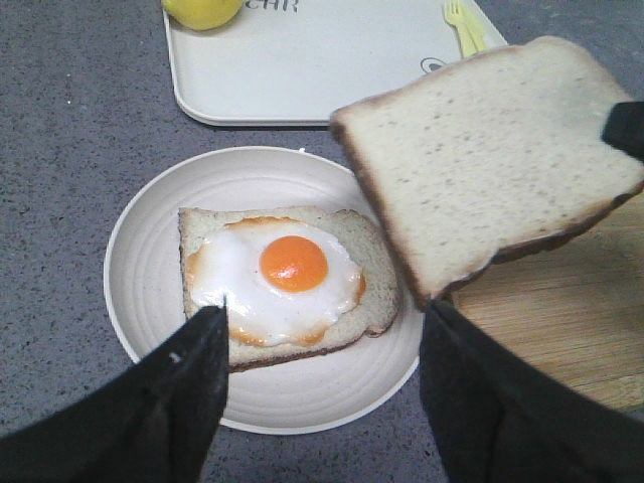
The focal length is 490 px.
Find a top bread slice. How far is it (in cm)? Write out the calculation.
Location: (481, 161)
Endpoints: (457, 62), (542, 249)
Apparent size = √((542 - 457)² + (249 - 62)²) = 205 px
Actual size ≈ 10.8 cm
Depth = focal length × actual size / apparent size = 490 × 10.8 / 205 = 25.8 cm
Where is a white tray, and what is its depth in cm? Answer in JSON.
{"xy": [289, 60], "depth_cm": 47.1}
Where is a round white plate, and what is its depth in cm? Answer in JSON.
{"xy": [320, 392], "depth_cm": 27.7}
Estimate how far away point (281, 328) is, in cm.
27.7
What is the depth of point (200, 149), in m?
0.378
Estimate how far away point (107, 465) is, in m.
0.065
